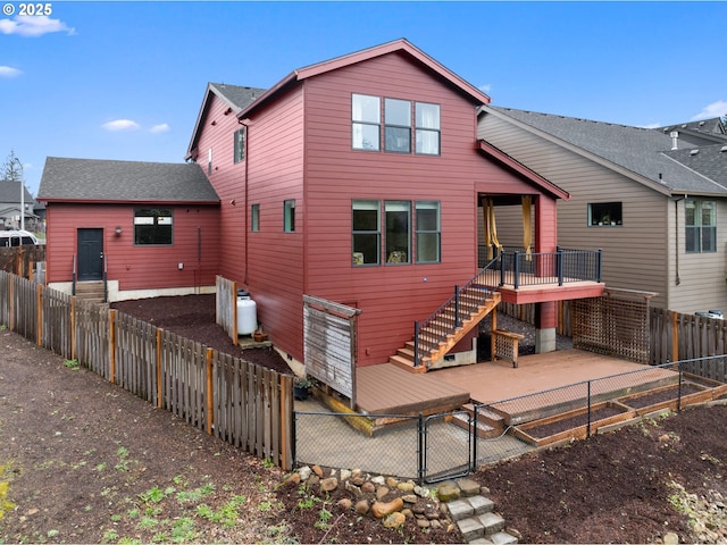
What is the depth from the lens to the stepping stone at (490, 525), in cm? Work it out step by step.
Edge pixels: (483, 528), (504, 520)
Actual size across the view ~ 27.0 cm
Size in the image = sqrt((504 - 483)**2 + (528 - 520)**2) = 22 px
Focal length ~ 480 px
Distance = focal length * actual size / size in the image = 480 * 27.0 / 22 = 589.1 cm
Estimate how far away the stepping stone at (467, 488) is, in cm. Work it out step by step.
Edge pixels: (458, 486), (480, 486)
Actual size across the view ~ 29.4 cm
Size in the image = 480 - 458 = 22 px
Distance = focal length * actual size / size in the image = 480 * 29.4 / 22 = 641.5 cm
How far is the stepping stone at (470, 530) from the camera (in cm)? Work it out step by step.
Edge pixels: (458, 528), (484, 528)
Actual size across the view ~ 30.7 cm
Size in the image = 484 - 458 = 26 px
Distance = focal length * actual size / size in the image = 480 * 30.7 / 26 = 566.8 cm
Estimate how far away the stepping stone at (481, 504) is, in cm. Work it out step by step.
Edge pixels: (469, 504), (494, 504)
Actual size across the view ~ 30.9 cm
Size in the image = 494 - 469 = 25 px
Distance = focal length * actual size / size in the image = 480 * 30.9 / 25 = 593.3 cm
